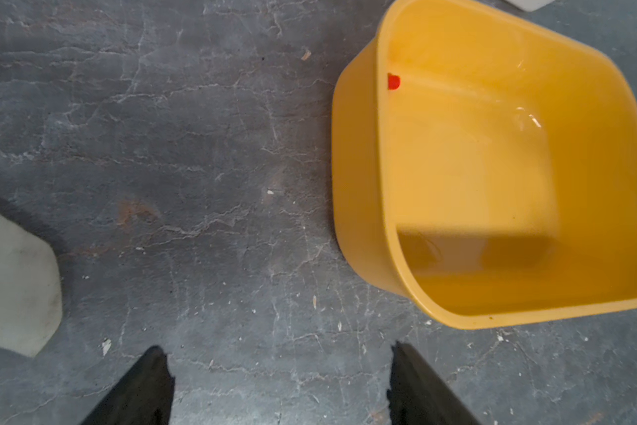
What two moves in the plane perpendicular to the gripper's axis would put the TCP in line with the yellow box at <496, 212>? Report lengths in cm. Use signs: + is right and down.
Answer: 17.6, 5.4
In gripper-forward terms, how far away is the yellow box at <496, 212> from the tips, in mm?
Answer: 161
